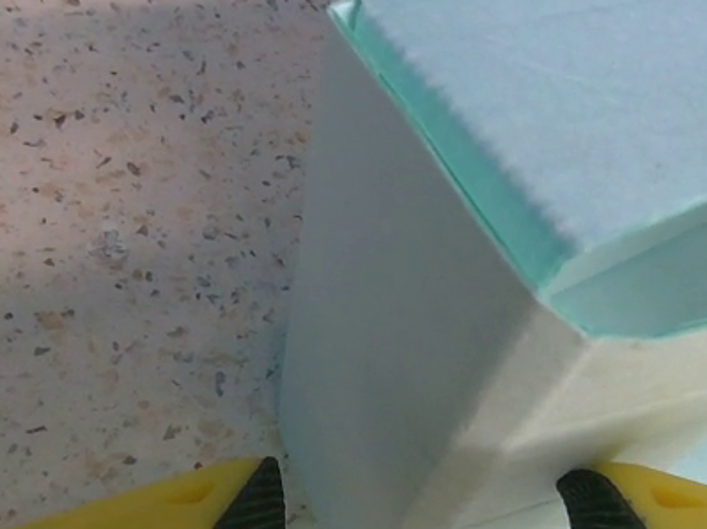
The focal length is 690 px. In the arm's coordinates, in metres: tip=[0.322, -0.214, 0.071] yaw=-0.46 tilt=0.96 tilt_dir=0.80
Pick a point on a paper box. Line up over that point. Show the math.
Paper box: pixel (585, 234)
Where the gripper would land: (431, 496)
Error right in the image ≈ -0.006 m, after correcting for the viewing angle (in raw pixels, the point is right of the landing spot)
Error up in the image ≈ 0.018 m
Image right, in the arm's axes = (cos(yaw), sin(yaw)) = (cos(-0.46), sin(-0.46)) = (0.896, -0.444)
Image up, in the arm's axes = (-sin(yaw), cos(yaw)) = (0.444, 0.896)
Move = error right × image right + error up × image up = -0.006 × (0.896, -0.444) + 0.018 × (0.444, 0.896) = (0.003, 0.019) m
New position = tip + move = (0.322, -0.214) + (0.003, 0.019) = (0.325, -0.195) m
Distance to move = √(0.003² + 0.019²) = 0.019 m
Lined up before moving (within 0.02 m)? 0.019 < 0.02, so yes
